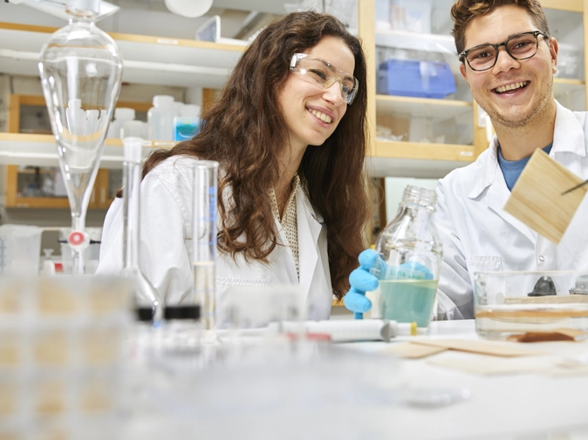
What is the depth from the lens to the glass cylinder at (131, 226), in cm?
84.3
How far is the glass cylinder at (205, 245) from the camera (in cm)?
87.1
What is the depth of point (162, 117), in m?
2.93
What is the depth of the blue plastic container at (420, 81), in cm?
342.0
